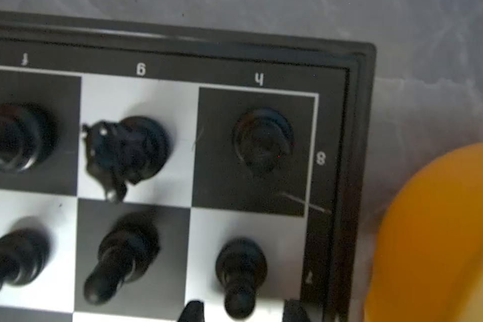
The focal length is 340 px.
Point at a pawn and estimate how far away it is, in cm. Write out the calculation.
Position in the image: (240, 274)
Edges: (225, 310), (251, 240)
Apparent size = sqrt((251 - 225)**2 + (310 - 240)**2) = 75 px
Physical size ~ 2.1 cm
Depth = focal length * physical size / apparent size = 340 * 2.1 / 75 = 9.5 cm
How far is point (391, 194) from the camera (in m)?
0.123
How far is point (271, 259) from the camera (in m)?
0.106
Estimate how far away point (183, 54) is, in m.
0.101
